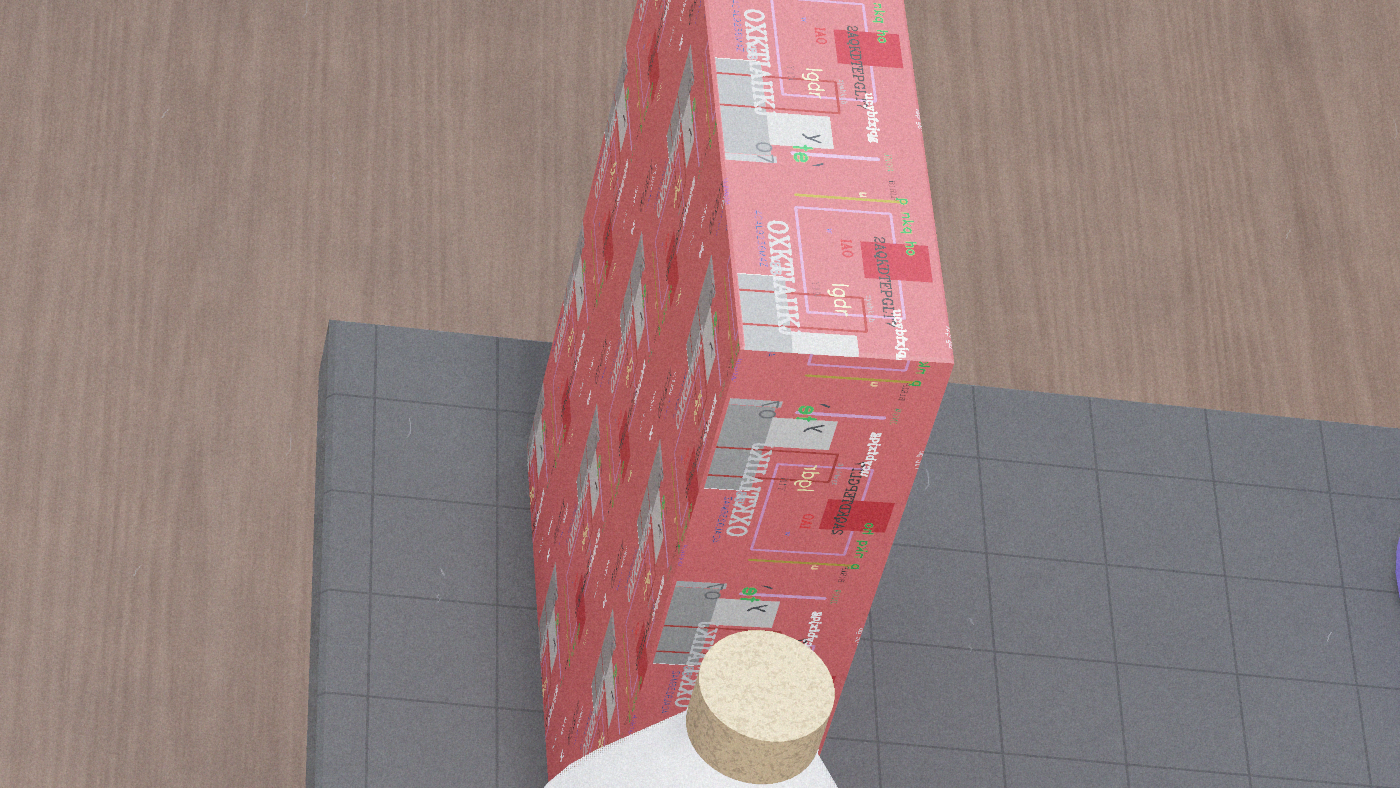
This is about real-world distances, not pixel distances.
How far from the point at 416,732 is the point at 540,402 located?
116 mm

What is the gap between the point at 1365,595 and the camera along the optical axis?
1.52m

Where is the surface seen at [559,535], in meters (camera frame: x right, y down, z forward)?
(-0.041, 0.041, 1.428)

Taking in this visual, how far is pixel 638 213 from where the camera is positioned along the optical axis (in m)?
1.33

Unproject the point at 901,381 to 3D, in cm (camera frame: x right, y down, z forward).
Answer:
(4.9, -0.3, 119.3)

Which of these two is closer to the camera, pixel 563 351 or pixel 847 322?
pixel 847 322

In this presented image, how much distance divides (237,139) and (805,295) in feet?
5.46

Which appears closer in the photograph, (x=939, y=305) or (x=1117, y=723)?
(x=939, y=305)

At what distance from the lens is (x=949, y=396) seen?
1547 millimetres

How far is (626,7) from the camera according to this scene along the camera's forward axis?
2.96m

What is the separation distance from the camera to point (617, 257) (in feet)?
4.46

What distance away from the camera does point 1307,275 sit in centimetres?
291.6

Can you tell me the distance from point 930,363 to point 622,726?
17.0cm

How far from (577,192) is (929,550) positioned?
1364mm

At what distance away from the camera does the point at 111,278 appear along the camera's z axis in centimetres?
274.2

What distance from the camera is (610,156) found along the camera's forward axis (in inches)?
54.38

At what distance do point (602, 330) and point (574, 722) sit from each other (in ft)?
0.36

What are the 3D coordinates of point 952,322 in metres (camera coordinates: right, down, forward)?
(0.146, -0.041, 2.839)

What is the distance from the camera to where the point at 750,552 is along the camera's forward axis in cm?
124.0

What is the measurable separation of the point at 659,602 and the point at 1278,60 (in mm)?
1825

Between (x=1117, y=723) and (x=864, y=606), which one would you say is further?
(x=1117, y=723)
